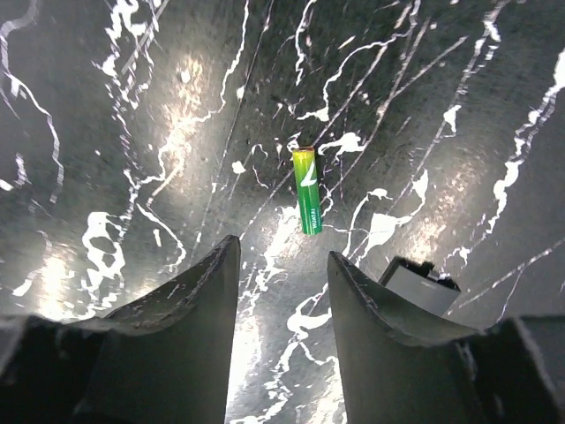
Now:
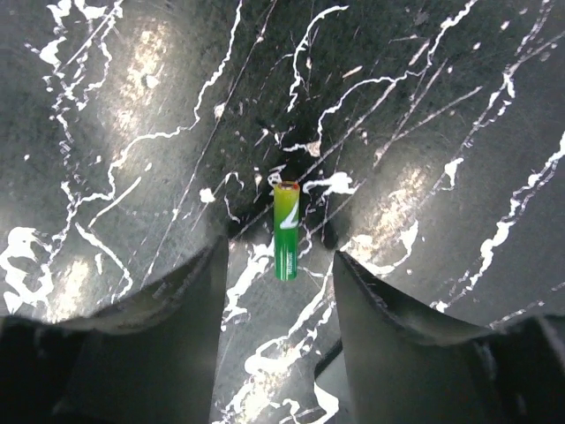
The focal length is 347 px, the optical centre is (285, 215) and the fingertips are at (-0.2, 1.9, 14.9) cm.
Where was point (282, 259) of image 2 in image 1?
[306, 215]
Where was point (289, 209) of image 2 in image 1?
[306, 169]
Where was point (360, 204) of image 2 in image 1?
[371, 160]
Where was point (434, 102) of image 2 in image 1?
[424, 58]
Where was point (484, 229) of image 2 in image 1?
[493, 170]
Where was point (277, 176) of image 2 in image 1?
[295, 143]
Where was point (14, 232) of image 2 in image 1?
[91, 216]
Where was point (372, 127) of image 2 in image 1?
[371, 88]
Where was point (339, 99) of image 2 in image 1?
[338, 68]
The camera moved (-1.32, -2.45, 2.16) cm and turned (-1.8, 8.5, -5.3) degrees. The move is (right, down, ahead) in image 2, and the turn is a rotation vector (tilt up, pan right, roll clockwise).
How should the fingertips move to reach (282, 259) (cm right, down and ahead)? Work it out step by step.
Match in image 1: (306, 215)
Lens distortion: small
Without the rotation = (306, 215) rotated by (1.8, -8.5, 5.3) degrees = (255, 204)
Shift in y = 204 - 259 = -55 px
Pixels from centre = 204 - 215 = -11 px
Depth = (focal length * move down - pixels from centre * move ahead) / shift = (347 * (-2.45) - (-11) * 2.16) / (-55) = (-850.15 - (-23.76)) / (-55) = -826.39 / (-55) = 15.0 cm
Right of the camera = (x - centre x) * depth / focal length = (282 - 285) * 15.0 / 347 = -0.1 cm
Down from the camera = (y - centre y) * depth / focal length = (259 - 215) * 15.0 / 347 = 1.9 cm
Offset = (right, down, depth) - fingertips = (-0.1, 1.9, 15.0) - (-0.2, 1.9, 14.9) = (0.1, 0.0, 0.1) cm
Is that point where the fingertips would close? yes
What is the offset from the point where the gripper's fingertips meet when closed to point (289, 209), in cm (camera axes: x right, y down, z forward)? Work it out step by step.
Match in image 1: (306, 169)
Lens distortion: small
Without the rotation = (306, 169) rotated by (1.8, -8.5, 5.3) degrees = (259, 158)
Shift in y = 158 - 209 = -51 px
Pixels from centre = 158 - 215 = -57 px
Depth = (focal length * move down - pixels from centre * move ahead) / shift = (347 * (-2.45) - (-57) * 2.16) / (-51) = (-850.15 - (-123.12)) / (-51) = -727.03 / (-51) = 14.3 cm
Right of the camera = (x - centre x) * depth / focal length = (289 - 285) * 14.3 / 347 = 0.2 cm
Down from the camera = (y - centre y) * depth / focal length = (209 - 215) * 14.3 / 347 = -0.2 cm
Offset = (right, down, depth) - fingertips = (0.2, -0.2, 14.3) - (-0.2, 1.9, 14.9) = (0.4, -2.1, -0.6) cm
Is that point where the fingertips would close? no
